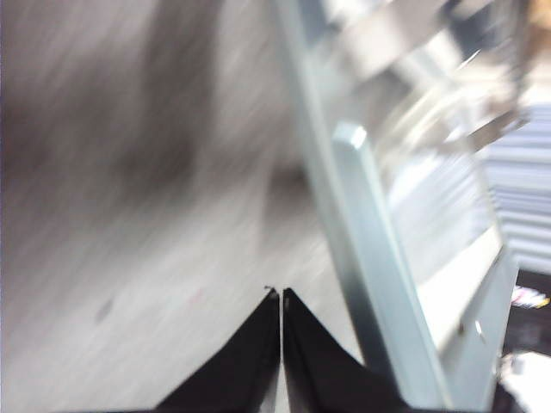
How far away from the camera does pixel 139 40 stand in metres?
0.136

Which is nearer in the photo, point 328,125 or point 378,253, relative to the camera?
point 378,253

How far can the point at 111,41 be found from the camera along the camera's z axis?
127 mm

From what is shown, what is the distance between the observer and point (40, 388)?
12.4cm

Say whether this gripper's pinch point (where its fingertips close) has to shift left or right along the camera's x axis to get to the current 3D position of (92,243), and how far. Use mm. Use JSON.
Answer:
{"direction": "left", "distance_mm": 64}

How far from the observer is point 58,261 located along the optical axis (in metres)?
0.123

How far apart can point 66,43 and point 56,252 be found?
6.3 centimetres

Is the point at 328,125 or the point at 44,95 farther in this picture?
the point at 328,125

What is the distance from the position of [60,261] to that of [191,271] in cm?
5.8

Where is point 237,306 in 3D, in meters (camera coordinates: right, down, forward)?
(-0.023, 0.052, 0.205)

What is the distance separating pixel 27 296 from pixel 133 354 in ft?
0.167

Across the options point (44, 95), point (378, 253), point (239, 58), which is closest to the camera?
point (44, 95)

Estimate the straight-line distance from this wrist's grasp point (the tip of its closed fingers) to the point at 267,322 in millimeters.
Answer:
28

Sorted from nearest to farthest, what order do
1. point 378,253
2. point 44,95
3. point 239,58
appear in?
point 44,95
point 378,253
point 239,58

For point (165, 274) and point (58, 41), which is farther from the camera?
point (165, 274)

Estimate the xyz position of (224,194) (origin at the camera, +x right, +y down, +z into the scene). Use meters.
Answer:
(-0.027, -0.006, 0.182)

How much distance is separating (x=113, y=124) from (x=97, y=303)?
62 millimetres

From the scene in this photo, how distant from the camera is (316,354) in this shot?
8.1 centimetres

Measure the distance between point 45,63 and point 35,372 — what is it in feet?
0.309

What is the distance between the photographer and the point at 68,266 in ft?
0.414

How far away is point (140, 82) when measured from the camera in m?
0.138

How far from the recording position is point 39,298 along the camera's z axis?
4.71 inches

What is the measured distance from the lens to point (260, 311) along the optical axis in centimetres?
10.2

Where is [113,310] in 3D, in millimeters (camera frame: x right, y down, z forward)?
(-61, 37, 142)

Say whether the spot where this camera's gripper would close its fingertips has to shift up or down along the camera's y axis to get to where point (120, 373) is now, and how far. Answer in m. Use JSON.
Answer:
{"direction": "down", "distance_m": 0.034}

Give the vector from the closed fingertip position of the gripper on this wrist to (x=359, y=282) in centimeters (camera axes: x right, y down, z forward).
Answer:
(2.7, -0.2, 2.0)

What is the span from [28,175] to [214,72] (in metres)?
0.085
